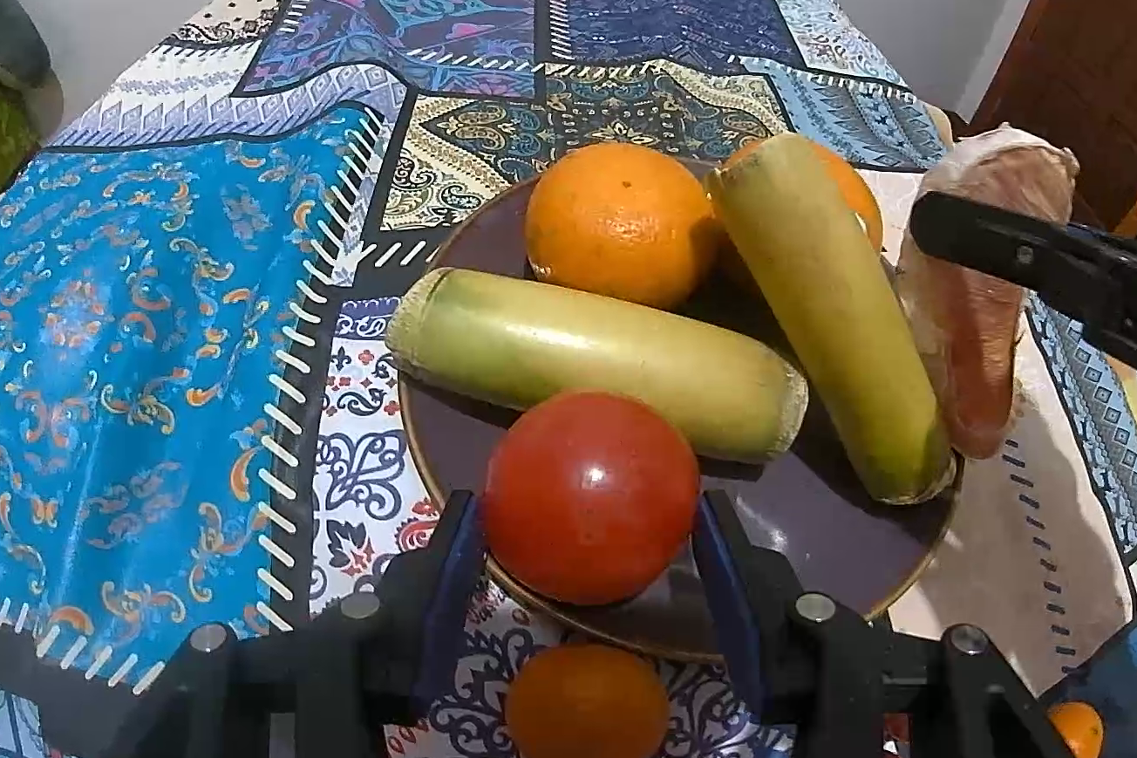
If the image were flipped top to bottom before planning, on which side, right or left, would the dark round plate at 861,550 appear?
right
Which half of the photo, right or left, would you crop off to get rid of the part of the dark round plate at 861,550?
right
